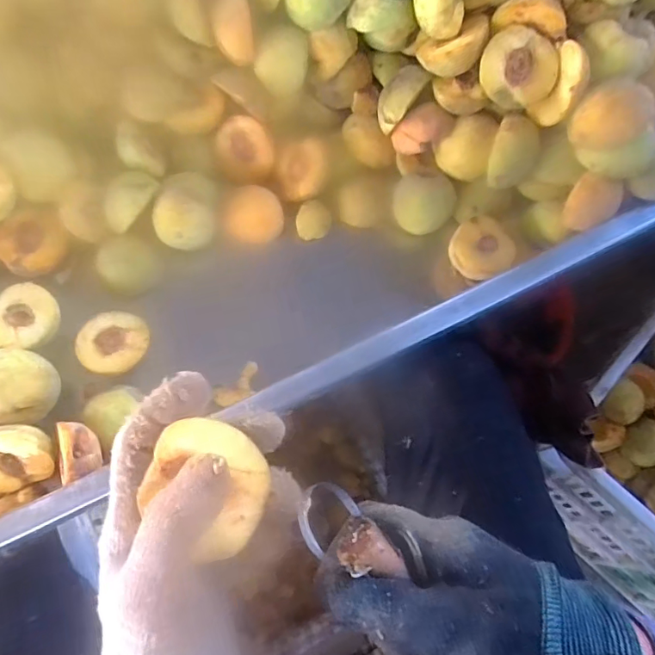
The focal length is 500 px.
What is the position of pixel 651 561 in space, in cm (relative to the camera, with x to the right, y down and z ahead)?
(40.7, 29.5, 63.1)

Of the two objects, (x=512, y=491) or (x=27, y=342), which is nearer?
(x=512, y=491)

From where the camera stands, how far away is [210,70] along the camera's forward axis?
0.470m

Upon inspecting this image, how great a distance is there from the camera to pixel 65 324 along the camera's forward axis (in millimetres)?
457

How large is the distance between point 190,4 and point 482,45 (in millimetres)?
251

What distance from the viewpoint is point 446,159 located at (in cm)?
48.7

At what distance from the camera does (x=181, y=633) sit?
189 mm

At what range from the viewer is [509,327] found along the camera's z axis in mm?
674

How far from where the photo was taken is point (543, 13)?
0.416 meters

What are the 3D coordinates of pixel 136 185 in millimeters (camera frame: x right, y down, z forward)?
(-171, -127, 446)

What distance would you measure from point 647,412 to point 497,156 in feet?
1.325

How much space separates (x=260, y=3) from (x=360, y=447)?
51.4 cm

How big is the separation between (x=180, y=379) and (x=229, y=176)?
1.095 ft

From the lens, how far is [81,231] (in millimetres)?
487

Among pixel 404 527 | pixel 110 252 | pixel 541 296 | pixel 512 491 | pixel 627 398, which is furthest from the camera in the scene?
pixel 541 296

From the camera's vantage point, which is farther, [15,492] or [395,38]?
[395,38]

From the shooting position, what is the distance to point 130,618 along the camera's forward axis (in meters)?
0.181

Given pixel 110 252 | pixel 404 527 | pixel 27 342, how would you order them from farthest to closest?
pixel 110 252
pixel 27 342
pixel 404 527

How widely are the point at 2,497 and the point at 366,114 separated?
47.2 cm

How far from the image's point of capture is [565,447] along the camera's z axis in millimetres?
565

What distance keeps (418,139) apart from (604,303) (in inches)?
25.63

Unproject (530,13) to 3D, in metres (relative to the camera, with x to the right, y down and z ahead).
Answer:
(0.162, -0.251, 0.418)

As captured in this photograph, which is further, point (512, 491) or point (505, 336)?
point (505, 336)
